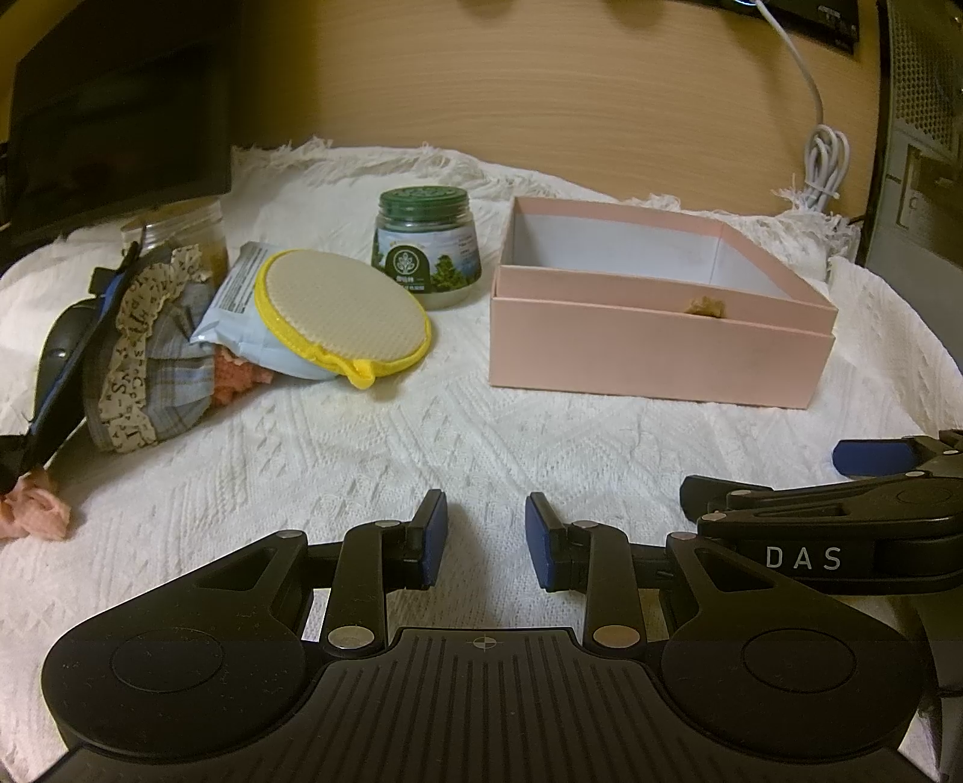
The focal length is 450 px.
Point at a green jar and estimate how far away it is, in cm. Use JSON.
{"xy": [426, 243], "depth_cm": 27.9}
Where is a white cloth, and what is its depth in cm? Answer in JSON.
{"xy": [319, 458], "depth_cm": 18.6}
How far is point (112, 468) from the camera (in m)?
0.168
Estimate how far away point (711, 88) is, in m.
0.306
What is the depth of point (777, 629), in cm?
5.5
